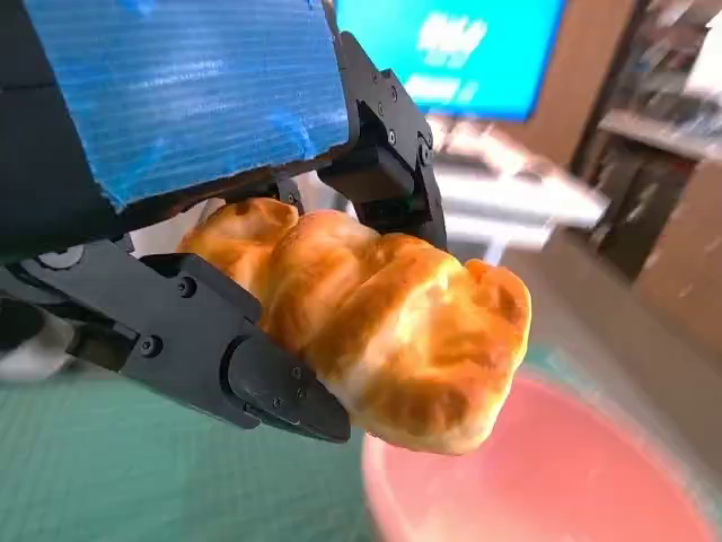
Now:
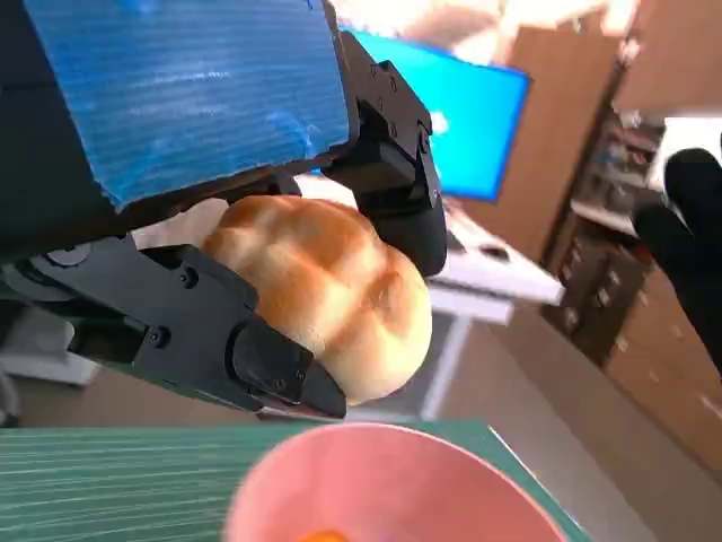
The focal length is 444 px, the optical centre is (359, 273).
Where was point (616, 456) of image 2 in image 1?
[645, 370]
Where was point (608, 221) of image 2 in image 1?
[638, 136]
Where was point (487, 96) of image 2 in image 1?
[522, 4]
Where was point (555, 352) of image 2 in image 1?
[583, 273]
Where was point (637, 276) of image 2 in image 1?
[671, 190]
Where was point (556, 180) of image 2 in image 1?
[585, 91]
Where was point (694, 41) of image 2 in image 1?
out of view
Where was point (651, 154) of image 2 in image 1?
[693, 53]
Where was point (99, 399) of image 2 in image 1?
hidden
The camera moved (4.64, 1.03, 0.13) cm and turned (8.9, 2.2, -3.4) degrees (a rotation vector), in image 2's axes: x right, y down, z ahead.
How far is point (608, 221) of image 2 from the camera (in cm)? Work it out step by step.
Match in image 1: (638, 136)
Lens distortion: small
With the camera's turn undone = (638, 136) rotated by (-8.9, -2.2, 3.4) degrees = (612, 226)
Disparity in y = 226 − 221 = 5 px, too small to triangulate
Depth by eye ≈ 277.6 cm
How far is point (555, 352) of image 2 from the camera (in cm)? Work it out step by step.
Match in image 1: (583, 273)
Lens distortion: small
With the camera's turn undone = (583, 273) rotated by (-8.9, -2.2, 3.4) degrees = (563, 355)
Disparity in x = 563 − 555 = 8 px, too small to triangulate
Depth by eye ≈ 267.3 cm
